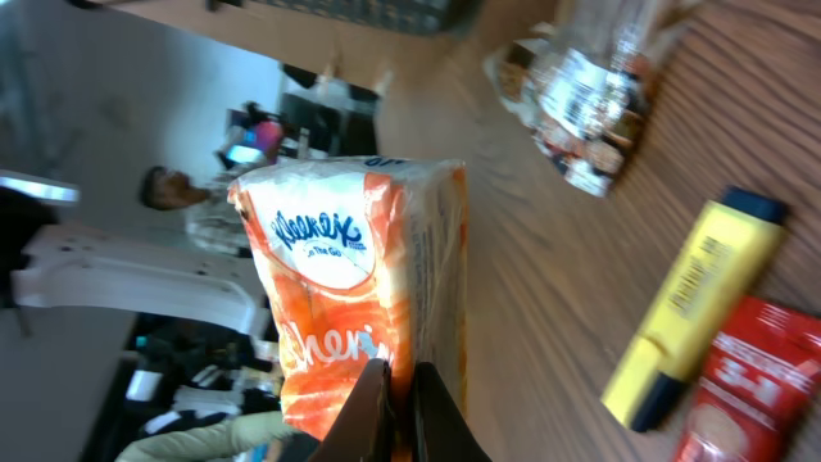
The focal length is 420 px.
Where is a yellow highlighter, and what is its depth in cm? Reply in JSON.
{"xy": [734, 238], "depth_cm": 16.1}
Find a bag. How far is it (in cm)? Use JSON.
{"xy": [354, 220], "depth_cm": 8.4}
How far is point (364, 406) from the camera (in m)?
0.07
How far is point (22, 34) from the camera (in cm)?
275.3
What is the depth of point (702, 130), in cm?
19.5
